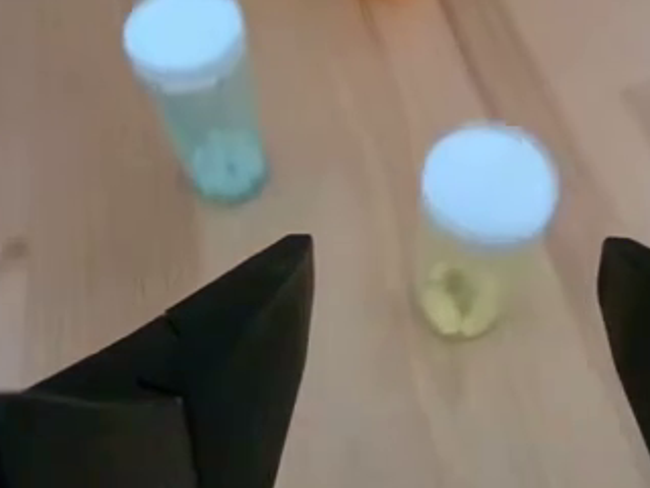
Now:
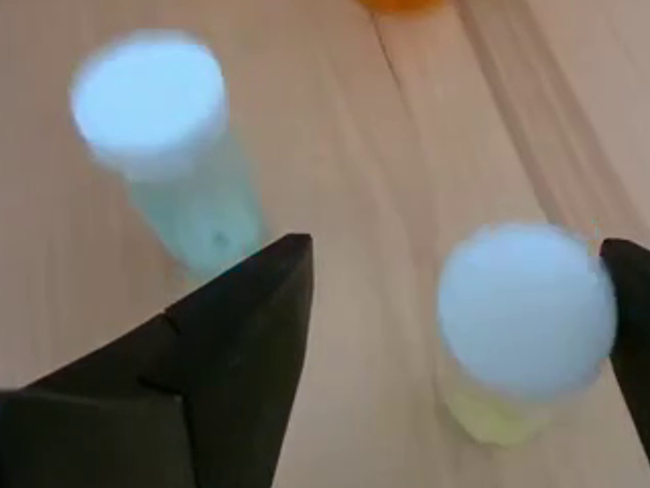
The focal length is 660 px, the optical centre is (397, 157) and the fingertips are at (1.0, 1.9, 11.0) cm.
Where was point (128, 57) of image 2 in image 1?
out of view
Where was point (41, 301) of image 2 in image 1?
[78, 219]
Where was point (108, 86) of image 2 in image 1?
[152, 21]
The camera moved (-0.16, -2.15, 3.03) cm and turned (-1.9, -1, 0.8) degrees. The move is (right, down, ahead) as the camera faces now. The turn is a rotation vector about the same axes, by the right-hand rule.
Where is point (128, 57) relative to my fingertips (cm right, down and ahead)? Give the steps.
In image 1: out of view, so can't triangulate
Estimated depth ~ 12.1 cm
Right of the camera = (x - centre x) * depth / focal length = (128 - 397) * 12.1 / 660 = -4.9 cm
Down from the camera = (y - centre y) * depth / focal length = (57 - 157) * 12.1 / 660 = -1.8 cm
Offset = (right, down, depth) - fingertips = (-4.9, -1.8, 12.1) - (1.0, 1.9, 11.0) = (-5.9, -3.7, 1.1) cm
Is that point where the fingertips would close? no
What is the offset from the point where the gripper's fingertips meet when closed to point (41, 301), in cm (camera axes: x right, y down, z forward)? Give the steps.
In image 1: (78, 219)
Lens distortion: small
Without the rotation = (78, 219) rotated by (1.9, 1, -0.8) degrees = (94, 201)
Parallax in y = 201 - 301 = -100 px
Pixels from centre = 201 - 157 = 44 px
Depth = (focal length * move down - pixels from centre * move ahead) / parallax = (660 * (-2.15) - 44 * 3.03) / (-100) = (-1419 - 133.32) / (-100) = -1552.32 / (-100) = 15.5 cm
Right of the camera = (x - centre x) * depth / focal length = (41 - 397) * 15.5 / 660 = -8.4 cm
Down from the camera = (y - centre y) * depth / focal length = (301 - 157) * 15.5 / 660 = 3.4 cm
Offset = (right, down, depth) - fingertips = (-8.4, 3.4, 15.5) - (1.0, 1.9, 11.0) = (-9.4, 1.5, 4.5) cm
Is that point where the fingertips would close? no
